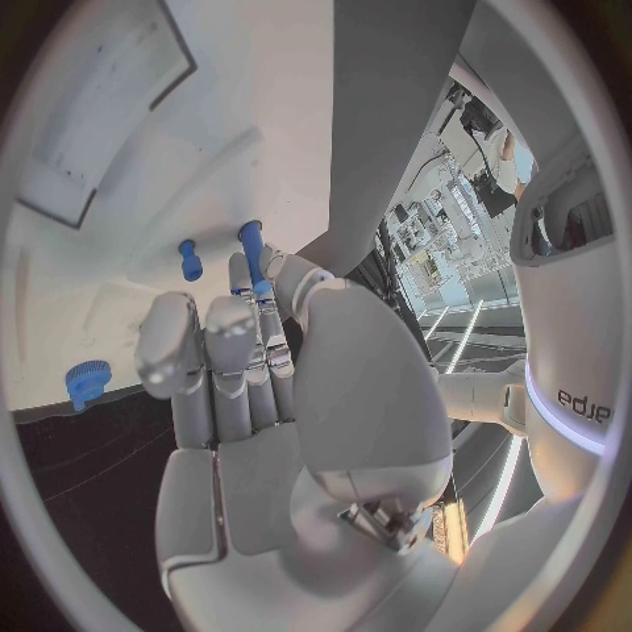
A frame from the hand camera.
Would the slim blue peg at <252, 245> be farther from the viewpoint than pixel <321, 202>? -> No
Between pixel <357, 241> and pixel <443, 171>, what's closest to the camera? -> Pixel <357, 241> is closer to the camera.
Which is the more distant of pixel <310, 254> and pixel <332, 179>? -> Looks like pixel <310, 254>.
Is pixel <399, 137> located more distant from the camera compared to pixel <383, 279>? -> No
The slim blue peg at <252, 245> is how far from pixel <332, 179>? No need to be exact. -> Approximately 0.10 m.
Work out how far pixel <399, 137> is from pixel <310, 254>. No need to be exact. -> About 0.18 m apart.
